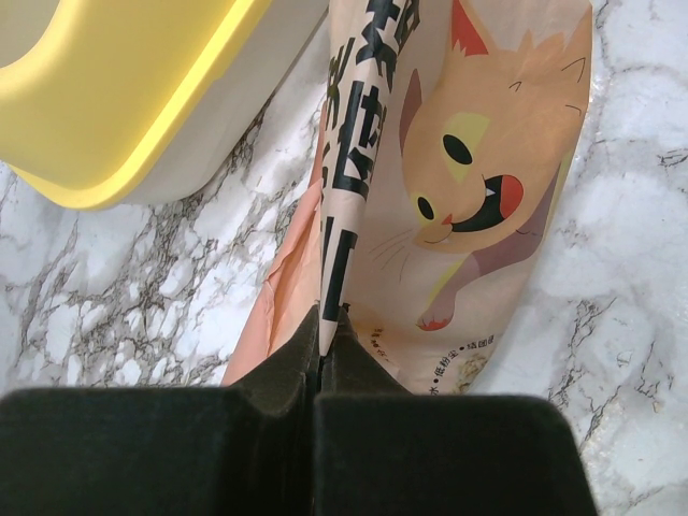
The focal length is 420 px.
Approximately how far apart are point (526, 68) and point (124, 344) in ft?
1.171

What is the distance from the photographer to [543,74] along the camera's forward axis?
16.5 centimetres

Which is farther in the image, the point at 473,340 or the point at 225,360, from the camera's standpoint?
the point at 225,360

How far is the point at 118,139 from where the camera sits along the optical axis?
0.243 metres

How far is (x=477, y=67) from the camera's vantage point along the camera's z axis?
0.508 ft

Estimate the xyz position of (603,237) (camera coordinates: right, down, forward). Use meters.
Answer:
(0.141, -0.014, 0.229)

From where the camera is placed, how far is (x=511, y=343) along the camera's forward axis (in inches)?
9.51

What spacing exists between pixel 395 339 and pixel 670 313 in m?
0.153

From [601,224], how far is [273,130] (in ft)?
0.756

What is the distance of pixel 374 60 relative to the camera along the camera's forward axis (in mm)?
99

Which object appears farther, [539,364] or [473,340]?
[539,364]

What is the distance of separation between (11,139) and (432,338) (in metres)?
0.239

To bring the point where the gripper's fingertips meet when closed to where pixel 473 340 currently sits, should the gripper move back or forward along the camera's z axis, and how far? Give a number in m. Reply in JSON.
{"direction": "forward", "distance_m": 0.036}

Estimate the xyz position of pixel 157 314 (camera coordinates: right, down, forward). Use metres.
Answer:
(-0.157, 0.042, 0.347)

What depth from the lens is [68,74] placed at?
208mm

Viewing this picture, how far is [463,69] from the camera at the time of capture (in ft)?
0.501

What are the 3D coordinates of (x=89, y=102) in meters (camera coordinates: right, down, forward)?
(-0.137, -0.085, 0.222)

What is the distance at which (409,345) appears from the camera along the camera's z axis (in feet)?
0.576

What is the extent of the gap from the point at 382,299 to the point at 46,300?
39.0cm

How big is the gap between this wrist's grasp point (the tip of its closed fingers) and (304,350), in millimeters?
49

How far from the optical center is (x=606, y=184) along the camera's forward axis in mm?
231

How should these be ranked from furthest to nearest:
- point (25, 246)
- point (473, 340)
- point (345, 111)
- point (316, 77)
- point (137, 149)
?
point (25, 246) → point (316, 77) → point (137, 149) → point (473, 340) → point (345, 111)

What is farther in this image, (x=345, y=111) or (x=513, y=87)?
(x=513, y=87)

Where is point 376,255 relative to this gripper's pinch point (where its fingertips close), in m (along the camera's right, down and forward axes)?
(0.017, -0.022, 0.001)

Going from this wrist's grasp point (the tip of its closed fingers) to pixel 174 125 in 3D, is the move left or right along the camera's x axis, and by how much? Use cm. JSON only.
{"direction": "left", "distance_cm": 9.5}

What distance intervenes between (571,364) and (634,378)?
3.0cm

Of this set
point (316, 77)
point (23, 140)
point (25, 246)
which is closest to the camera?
point (23, 140)
